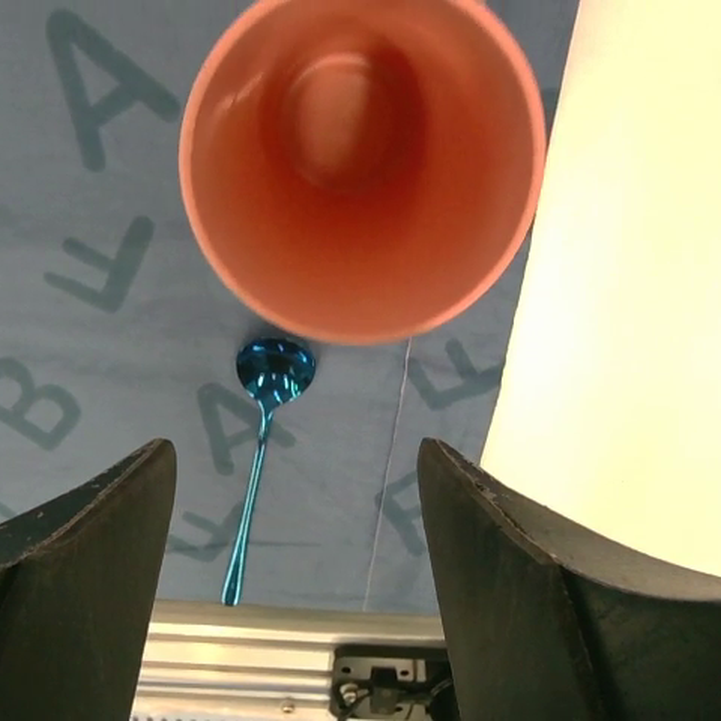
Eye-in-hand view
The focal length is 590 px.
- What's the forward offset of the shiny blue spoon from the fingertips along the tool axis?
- Approx. 101 mm
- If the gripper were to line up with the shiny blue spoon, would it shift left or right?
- Left
